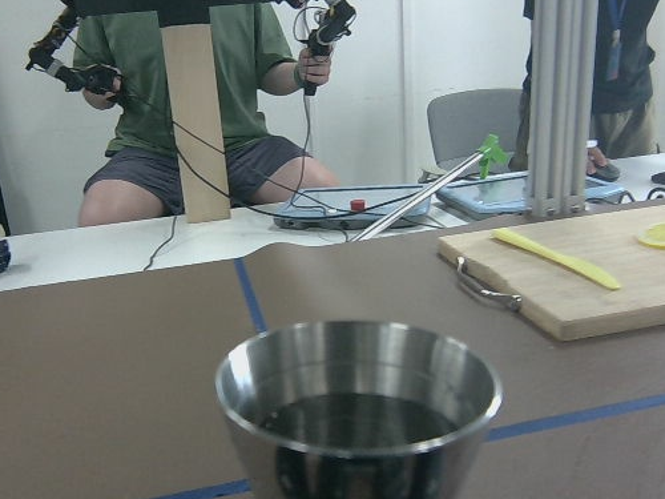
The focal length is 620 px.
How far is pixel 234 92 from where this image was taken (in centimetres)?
161.9

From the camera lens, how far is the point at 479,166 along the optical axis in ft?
4.477

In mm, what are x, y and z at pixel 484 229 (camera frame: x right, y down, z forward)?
(178, -23, 735)

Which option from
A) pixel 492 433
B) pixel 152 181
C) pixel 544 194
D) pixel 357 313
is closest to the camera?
pixel 492 433

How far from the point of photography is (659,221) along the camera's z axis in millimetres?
679

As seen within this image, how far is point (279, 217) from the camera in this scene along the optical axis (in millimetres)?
1191

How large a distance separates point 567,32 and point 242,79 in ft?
3.578

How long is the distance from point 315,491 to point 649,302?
1.243 feet

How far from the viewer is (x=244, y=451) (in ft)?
0.717

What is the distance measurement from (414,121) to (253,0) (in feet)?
5.307

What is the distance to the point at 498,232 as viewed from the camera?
65.3 cm

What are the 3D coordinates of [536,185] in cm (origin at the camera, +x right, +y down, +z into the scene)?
(24.5, -7.7, 76.0)

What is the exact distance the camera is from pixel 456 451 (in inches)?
8.18

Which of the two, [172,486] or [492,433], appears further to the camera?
[492,433]

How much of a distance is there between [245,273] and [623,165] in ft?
3.936

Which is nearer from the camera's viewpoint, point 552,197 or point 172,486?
point 172,486

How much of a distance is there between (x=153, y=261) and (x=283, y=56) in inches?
32.51

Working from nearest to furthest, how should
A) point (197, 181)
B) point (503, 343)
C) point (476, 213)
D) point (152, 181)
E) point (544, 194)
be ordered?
point (503, 343)
point (544, 194)
point (476, 213)
point (197, 181)
point (152, 181)

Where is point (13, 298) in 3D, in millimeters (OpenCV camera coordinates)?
(-336, 52, 636)

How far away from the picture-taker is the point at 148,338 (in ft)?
1.713

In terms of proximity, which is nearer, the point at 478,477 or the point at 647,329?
the point at 478,477

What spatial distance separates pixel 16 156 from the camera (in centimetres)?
228.8

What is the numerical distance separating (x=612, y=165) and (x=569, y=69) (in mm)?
775
